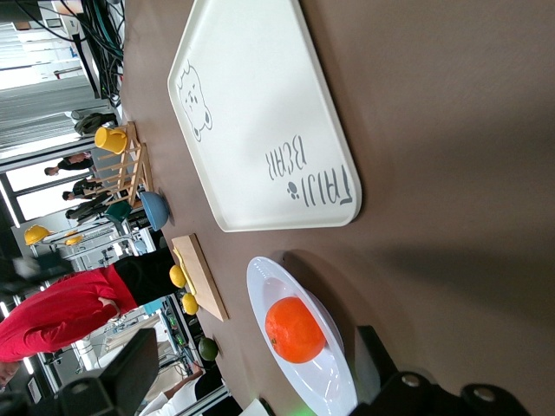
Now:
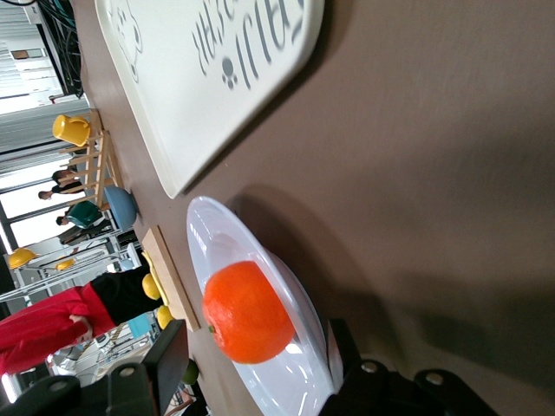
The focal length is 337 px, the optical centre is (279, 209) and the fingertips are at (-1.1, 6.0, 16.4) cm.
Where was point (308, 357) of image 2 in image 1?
[336, 360]
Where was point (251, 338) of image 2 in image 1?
[299, 348]
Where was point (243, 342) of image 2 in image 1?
[294, 350]
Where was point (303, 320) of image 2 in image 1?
[334, 340]
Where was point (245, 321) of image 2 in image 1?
[296, 338]
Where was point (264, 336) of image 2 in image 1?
[306, 348]
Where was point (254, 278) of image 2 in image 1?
[302, 312]
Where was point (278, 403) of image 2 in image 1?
[309, 385]
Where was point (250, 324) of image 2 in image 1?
[299, 340]
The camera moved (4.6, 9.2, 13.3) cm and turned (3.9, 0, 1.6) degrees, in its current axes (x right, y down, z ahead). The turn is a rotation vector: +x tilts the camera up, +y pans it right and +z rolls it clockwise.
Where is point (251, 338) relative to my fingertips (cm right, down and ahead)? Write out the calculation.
In image 1: (299, 348)
Lens distortion: small
Corrected for the turn = (299, 348) rotated by (-3.9, 0, -1.6) degrees = (304, 375)
Disparity in x = 304 − 251 = 53 px
Pixels from centre = 304 − 279 = 25 px
Depth = (focal length × move right − pixels from centre × move ahead) ÷ disparity = (337 × 4.6 − 25 × 13.3) ÷ 53 = (1550.2 − 332.5) ÷ 53 = 1217.7 ÷ 53 = 23.0 cm
Right of the camera = (x − centre x) × depth ÷ focal length = (251 − 279) × 23.0 ÷ 337 = -1.9 cm
Down from the camera = (y − centre y) × depth ÷ focal length = (338 − 209) × 23.0 ÷ 337 = 8.8 cm
Offset = (right, down, depth) − fingertips = (-1.9, 8.8, 23.0) − (-1.1, 6.0, 16.4) = (-0.8, 2.8, 6.6) cm
Between the fingers? no
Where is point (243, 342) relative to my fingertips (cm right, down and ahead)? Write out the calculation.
In image 1: (294, 350)
Lens distortion: small
Corrected for the turn = (294, 350) rotated by (-3.9, 0, -1.6) degrees = (299, 377)
Disparity in x = 299 − 243 = 56 px
Pixels from centre = 299 − 279 = 20 px
Depth = (focal length × move right − pixels from centre × move ahead) ÷ disparity = (337 × 4.6 − 20 × 13.3) ÷ 56 = (1550.2 − 266) ÷ 56 = 1284.2 ÷ 56 = 22.9 cm
Right of the camera = (x − centre x) × depth ÷ focal length = (243 − 279) × 22.9 ÷ 337 = -2.4 cm
Down from the camera = (y − centre y) × depth ÷ focal length = (342 − 209) × 22.9 ÷ 337 = 9.0 cm
Offset = (right, down, depth) − fingertips = (-2.4, 9.0, 22.9) − (-1.1, 6.0, 16.4) = (-1.3, 3.0, 6.5) cm
Between the fingers? no
